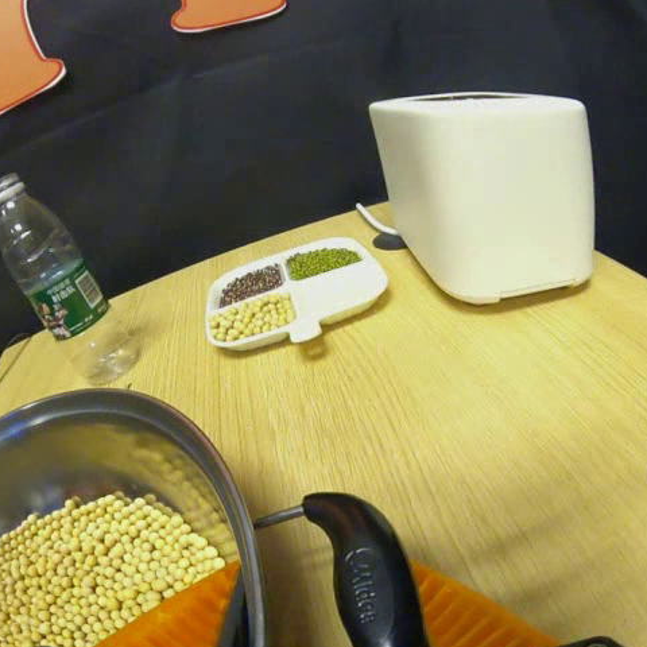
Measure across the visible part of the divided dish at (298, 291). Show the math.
Real span ≈ 15.3 cm
Edge pixels: (204, 325), (383, 267)
Span in pixels = sqrt((383 - 204)^2 + (325 - 267)^2) = 188 px
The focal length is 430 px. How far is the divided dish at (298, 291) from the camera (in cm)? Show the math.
Depth = focal length * real span / span in pixels = 430 * 15.3 / 188 = 35.0 cm
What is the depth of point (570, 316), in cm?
24.7
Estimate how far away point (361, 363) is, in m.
0.27
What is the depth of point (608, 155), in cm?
50.5
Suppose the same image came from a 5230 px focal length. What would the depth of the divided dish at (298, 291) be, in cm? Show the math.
Depth = focal length * real span / span in pixels = 5230 * 15.3 / 188 = 425.6 cm
